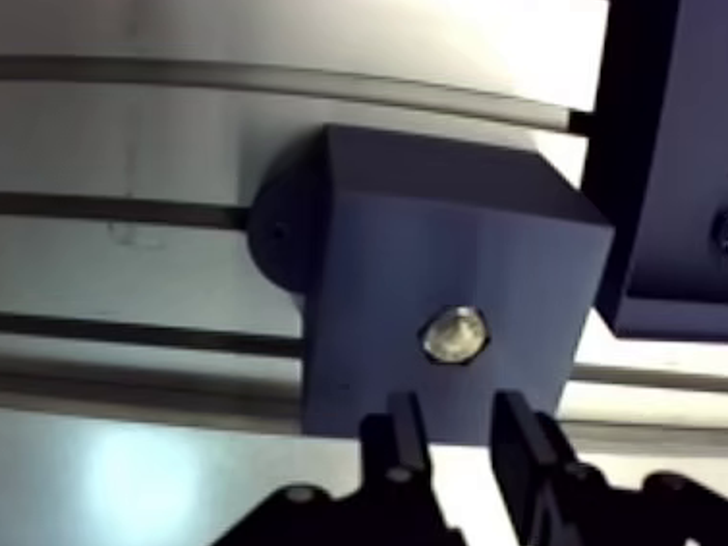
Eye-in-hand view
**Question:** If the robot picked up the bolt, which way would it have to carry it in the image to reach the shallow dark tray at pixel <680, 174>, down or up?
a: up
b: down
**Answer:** a: up

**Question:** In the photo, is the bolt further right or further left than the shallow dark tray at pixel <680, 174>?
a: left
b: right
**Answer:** a: left

